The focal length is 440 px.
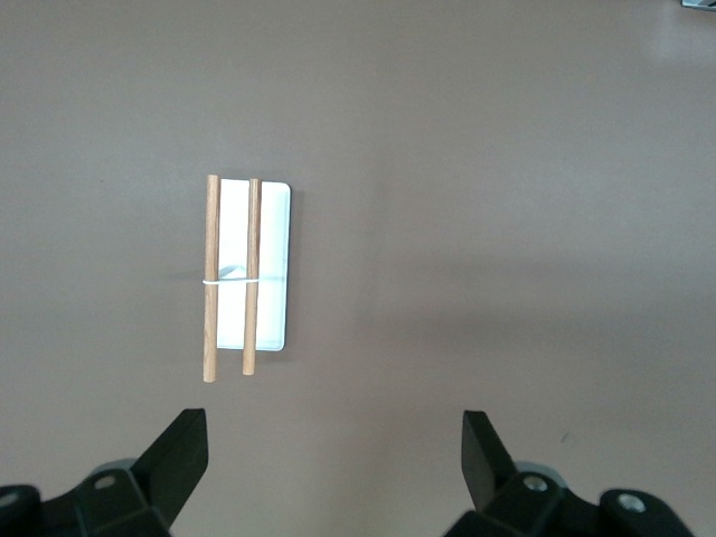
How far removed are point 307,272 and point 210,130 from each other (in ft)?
0.78

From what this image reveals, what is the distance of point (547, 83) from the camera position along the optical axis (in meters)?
0.61

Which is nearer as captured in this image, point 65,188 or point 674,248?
point 65,188

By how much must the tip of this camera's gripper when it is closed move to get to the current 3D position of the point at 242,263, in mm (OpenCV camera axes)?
(-153, -76, 431)

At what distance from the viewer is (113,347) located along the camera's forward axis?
0.63 metres

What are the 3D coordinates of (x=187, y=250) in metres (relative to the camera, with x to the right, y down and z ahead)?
(-0.247, -0.033, 0.614)

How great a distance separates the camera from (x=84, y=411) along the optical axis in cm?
63.5

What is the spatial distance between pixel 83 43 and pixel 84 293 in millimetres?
340

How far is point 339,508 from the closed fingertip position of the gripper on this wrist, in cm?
59.5

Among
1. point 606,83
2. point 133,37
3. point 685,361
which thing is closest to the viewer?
point 133,37

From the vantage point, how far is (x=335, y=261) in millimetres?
626

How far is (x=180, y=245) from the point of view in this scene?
0.61m

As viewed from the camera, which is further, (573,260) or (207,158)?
(573,260)

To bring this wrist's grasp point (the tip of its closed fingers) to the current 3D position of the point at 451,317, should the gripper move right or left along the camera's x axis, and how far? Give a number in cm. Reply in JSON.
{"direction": "right", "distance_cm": 14.4}

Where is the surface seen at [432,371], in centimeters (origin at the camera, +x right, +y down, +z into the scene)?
(10.7, 14.9, 65.4)

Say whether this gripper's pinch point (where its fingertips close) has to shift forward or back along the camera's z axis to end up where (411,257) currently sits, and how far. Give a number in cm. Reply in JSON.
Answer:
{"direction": "forward", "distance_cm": 46.8}

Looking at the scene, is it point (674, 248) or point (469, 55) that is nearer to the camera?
point (469, 55)

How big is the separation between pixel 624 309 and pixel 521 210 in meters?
0.22

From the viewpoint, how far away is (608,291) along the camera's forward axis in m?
0.65

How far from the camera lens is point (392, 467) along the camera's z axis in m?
0.67

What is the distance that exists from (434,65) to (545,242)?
0.982 feet

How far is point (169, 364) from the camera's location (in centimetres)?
63.3

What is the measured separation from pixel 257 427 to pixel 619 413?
564mm

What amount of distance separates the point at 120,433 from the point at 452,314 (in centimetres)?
52.6

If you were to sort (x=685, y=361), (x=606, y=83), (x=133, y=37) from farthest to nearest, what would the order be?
1. (x=685, y=361)
2. (x=606, y=83)
3. (x=133, y=37)

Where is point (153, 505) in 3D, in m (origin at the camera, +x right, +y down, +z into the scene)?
(-0.057, 0.063, 0.117)

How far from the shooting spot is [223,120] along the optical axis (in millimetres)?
595
